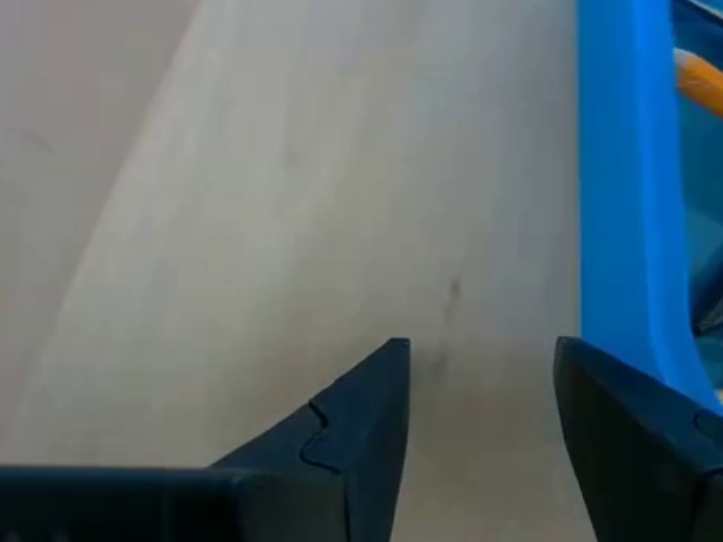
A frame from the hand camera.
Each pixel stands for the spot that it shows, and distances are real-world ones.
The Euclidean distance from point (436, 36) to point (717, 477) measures 10.7cm.
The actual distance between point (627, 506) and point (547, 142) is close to 8.3cm.
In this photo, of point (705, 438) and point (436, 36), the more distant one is point (436, 36).
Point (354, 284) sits 11.2cm from the camera.
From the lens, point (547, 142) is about 12.2cm away.
